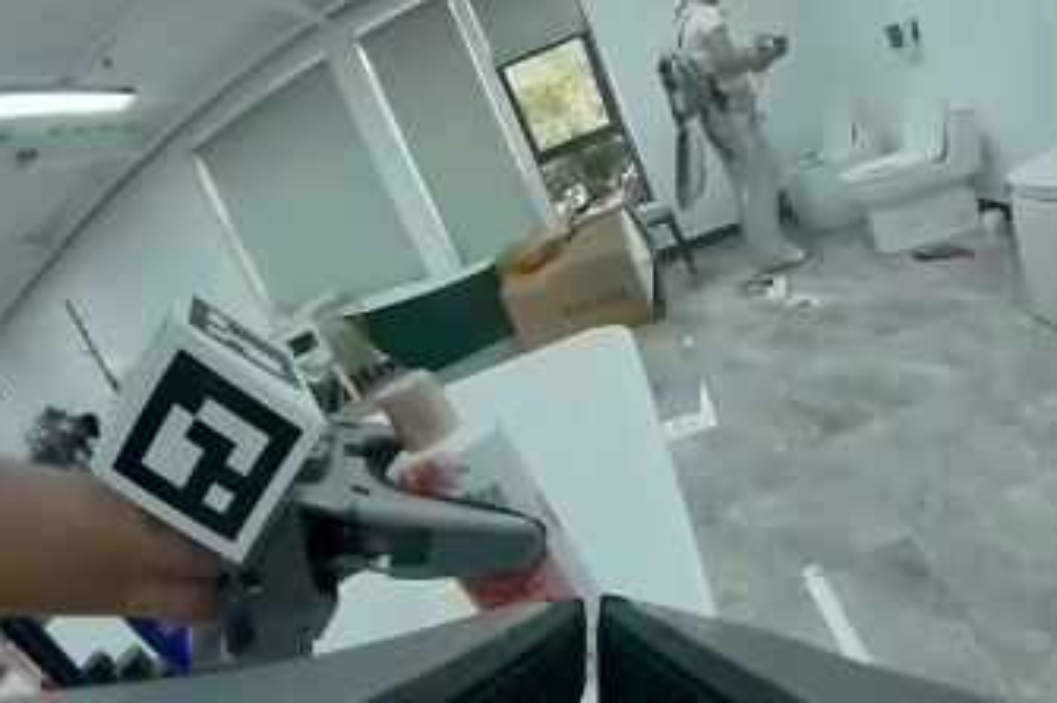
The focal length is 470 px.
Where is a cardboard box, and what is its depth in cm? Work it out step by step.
Pixel: (601, 278)
Edge pixels: (512, 316), (651, 256)
Size in the image = sqrt((651 - 512)**2 + (316 - 256)**2) = 151 px
Physical size ~ 85.1 cm
Depth = focal length * physical size / size in the image = 470 * 85.1 / 151 = 264.9 cm
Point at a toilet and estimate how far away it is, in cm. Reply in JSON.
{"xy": [916, 197], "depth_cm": 210.8}
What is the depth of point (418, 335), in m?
3.30
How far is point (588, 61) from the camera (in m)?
3.36
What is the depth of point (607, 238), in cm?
245.1
